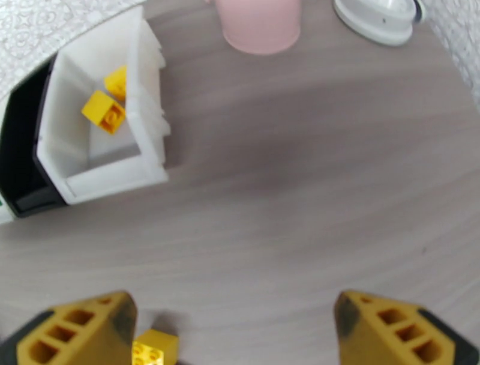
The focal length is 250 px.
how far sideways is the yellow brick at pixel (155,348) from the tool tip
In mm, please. 72 mm left
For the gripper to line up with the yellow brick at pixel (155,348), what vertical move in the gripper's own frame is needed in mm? 116 mm down
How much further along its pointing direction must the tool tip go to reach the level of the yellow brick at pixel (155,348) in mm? 29 mm
